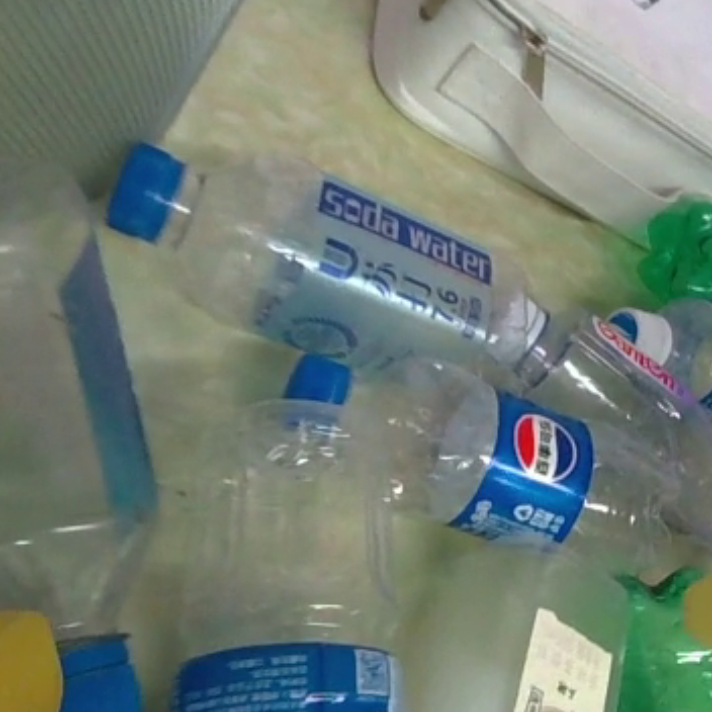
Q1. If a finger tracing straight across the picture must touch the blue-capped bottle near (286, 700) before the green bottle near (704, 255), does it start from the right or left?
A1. Left.

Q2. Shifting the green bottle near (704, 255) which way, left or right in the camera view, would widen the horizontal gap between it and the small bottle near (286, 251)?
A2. Right.

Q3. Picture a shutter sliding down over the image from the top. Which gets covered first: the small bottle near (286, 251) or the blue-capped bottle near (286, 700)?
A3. The small bottle.

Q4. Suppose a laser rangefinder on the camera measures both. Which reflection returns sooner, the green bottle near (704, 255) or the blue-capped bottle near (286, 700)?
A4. The blue-capped bottle.

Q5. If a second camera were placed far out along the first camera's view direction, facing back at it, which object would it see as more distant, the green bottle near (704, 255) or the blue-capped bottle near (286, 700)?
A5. The blue-capped bottle.

